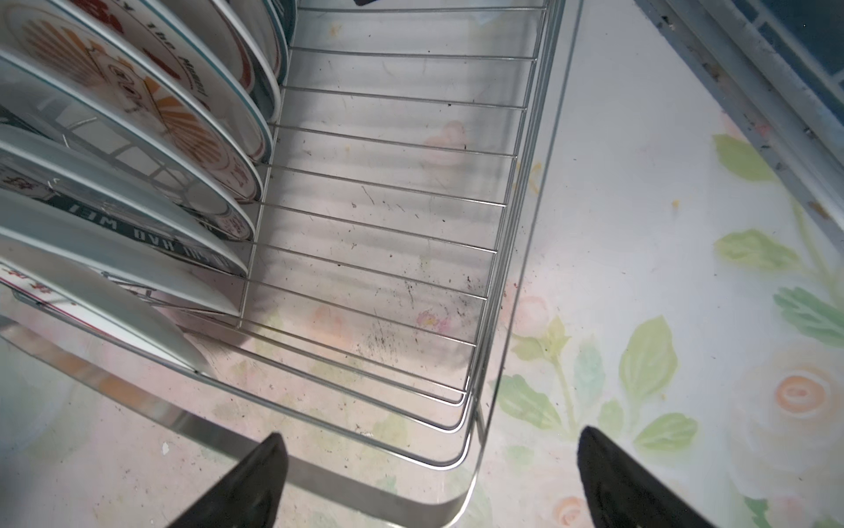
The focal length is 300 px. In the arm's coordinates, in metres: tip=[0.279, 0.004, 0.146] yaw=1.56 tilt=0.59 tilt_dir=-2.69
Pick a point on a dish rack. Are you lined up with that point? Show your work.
Dish rack: pixel (358, 354)
Where the gripper would land: (477, 357)
Offset right in the picture ≈ -0.094 m
Offset up in the picture ≈ -0.001 m
Picture right, in the arm's axes = (cos(yaw), sin(yaw)) = (cos(1.56), sin(1.56)) = (0.011, 1.000)
Picture up, in the arm's axes = (-sin(yaw), cos(yaw)) = (-1.000, 0.011)
Move = offset right × picture right + offset up × picture up = -0.094 × (0.011, 1.000) + (-0.001) × (-1.000, 0.011) = (0.000, -0.094) m
New position = tip + move = (0.279, 0.004) + (0.000, -0.094) = (0.279, -0.090) m
Distance to move = √(0.000² + (-0.094)²) = 0.094 m
Lined up (within 0.02 m)? 0.094 ≥ 0.02, so no
